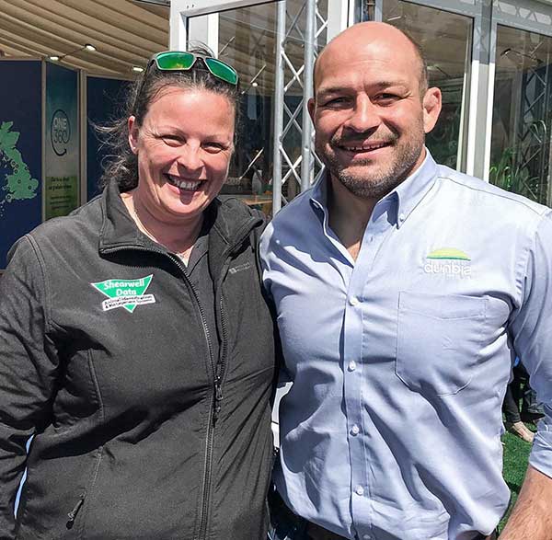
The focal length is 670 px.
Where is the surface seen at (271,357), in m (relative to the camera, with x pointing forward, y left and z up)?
(1.56, 0.01, -0.20)

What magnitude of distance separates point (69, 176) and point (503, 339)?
23.0 ft

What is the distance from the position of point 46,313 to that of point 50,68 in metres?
6.61

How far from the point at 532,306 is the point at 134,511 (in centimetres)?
92

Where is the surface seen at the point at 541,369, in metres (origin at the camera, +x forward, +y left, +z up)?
(1.41, -0.56, -0.21)

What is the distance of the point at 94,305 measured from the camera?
4.50 ft

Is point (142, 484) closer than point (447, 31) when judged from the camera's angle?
Yes

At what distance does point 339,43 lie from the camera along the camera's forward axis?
1.54m

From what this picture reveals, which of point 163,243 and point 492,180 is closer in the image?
point 163,243

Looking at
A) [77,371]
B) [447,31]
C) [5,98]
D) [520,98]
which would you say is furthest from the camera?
[5,98]

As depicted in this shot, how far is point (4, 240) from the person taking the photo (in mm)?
7242

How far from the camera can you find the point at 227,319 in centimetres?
148

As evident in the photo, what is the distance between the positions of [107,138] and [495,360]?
1108mm

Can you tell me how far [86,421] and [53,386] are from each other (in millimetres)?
109

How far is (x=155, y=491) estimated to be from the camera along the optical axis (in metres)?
1.38

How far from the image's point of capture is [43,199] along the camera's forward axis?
725cm

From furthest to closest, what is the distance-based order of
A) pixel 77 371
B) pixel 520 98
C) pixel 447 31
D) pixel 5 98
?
1. pixel 5 98
2. pixel 520 98
3. pixel 447 31
4. pixel 77 371

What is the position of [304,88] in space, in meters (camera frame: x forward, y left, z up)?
(3.74, -0.16, 1.01)

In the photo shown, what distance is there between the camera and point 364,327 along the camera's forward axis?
143 centimetres

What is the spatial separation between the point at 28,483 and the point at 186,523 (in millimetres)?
363

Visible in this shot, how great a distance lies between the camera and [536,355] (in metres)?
1.41

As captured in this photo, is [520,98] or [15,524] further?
[520,98]

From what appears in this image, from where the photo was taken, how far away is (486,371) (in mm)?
1422
